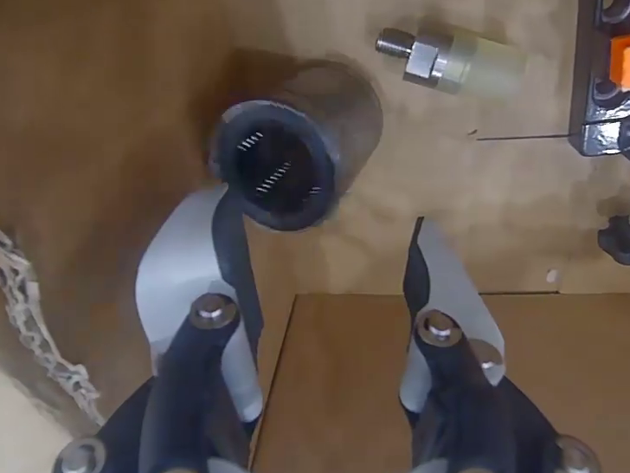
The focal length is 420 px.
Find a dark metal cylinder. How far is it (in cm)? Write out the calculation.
Pixel: (287, 152)
Edge pixels: (274, 95), (335, 204)
Span in pixels = √((335 - 274)² + (204 - 95)²) = 125 px
Actual span ≈ 4.2 cm
Depth = focal length × actual span / span in pixels = 420 × 4.2 / 125 = 14.1 cm
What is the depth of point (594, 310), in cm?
25.2
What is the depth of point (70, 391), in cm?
9.8
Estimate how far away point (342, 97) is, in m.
0.17
